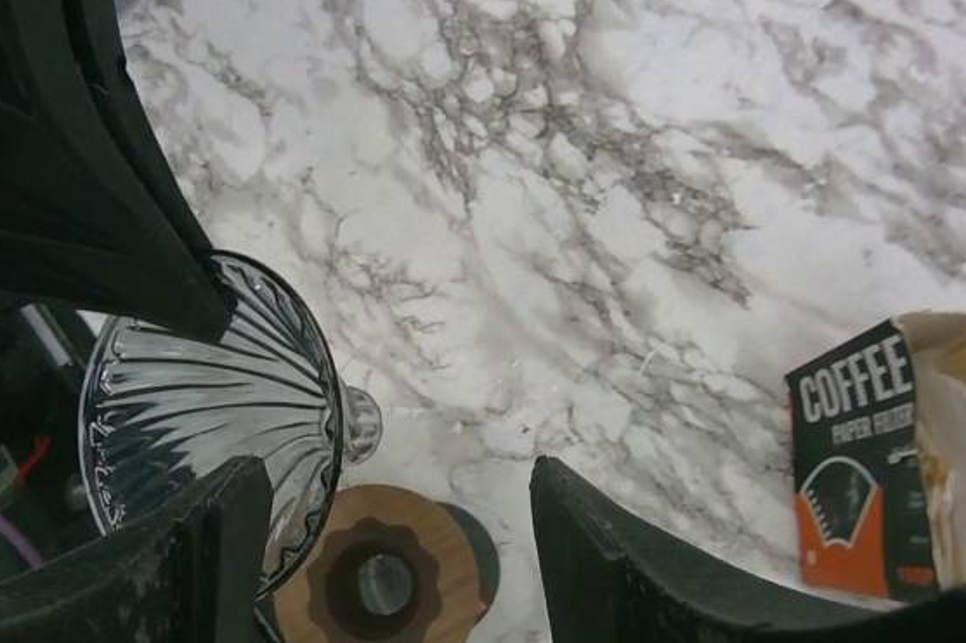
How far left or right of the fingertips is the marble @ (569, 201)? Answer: right by 11.4 centimeters
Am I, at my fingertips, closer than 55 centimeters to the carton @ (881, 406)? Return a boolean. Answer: true
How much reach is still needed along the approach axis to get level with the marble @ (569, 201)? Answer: 33.8 centimeters
